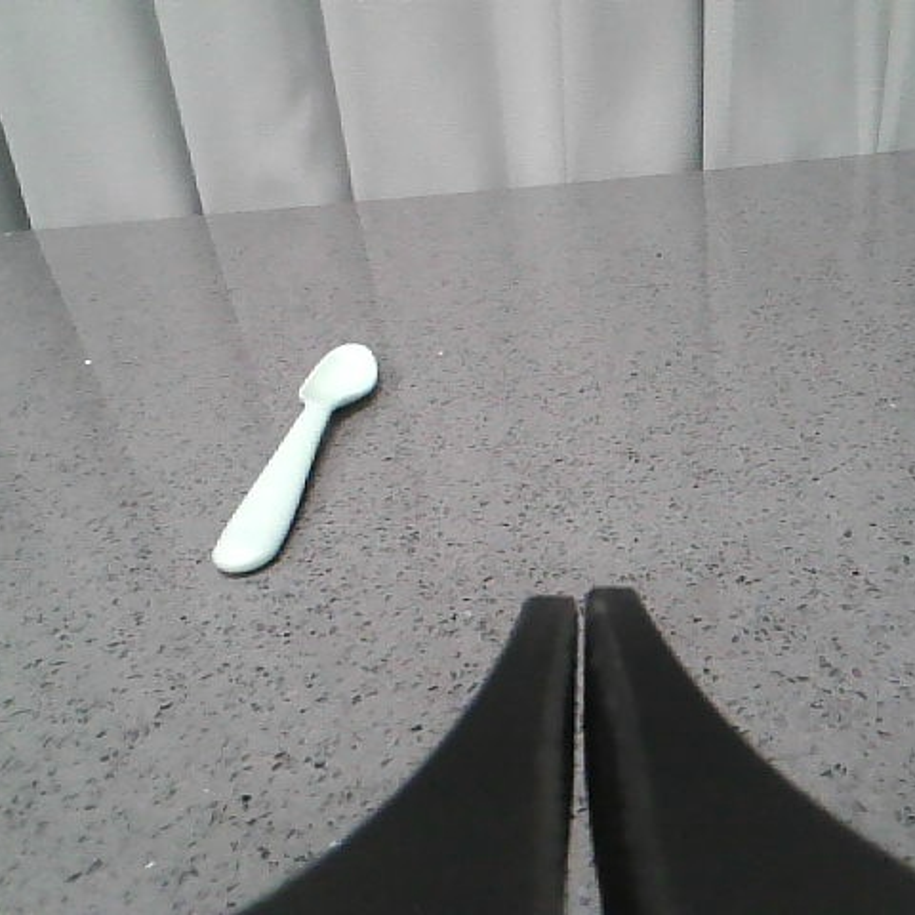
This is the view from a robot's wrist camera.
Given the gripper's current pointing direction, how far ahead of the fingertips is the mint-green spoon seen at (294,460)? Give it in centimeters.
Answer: 22.9
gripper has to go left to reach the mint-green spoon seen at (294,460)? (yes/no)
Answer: Yes.
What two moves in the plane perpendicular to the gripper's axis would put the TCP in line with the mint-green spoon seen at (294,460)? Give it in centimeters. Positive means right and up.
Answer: (-10.1, -7.5)
